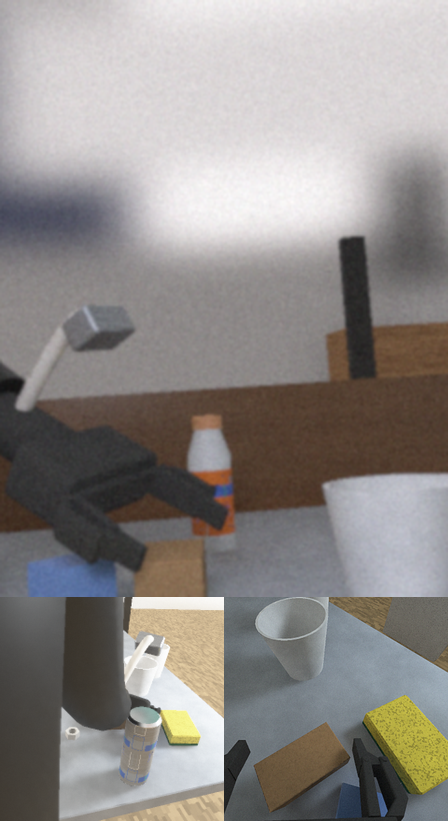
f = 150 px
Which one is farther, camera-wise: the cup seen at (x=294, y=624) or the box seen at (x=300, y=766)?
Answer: cup
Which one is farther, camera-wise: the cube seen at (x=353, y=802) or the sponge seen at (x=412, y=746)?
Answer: sponge
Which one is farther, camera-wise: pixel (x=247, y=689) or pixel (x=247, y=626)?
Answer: pixel (x=247, y=626)
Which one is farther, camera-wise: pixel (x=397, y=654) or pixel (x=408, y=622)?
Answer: pixel (x=408, y=622)
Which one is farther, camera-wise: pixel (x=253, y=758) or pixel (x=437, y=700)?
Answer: pixel (x=437, y=700)
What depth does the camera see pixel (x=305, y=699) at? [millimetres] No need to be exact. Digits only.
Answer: 224
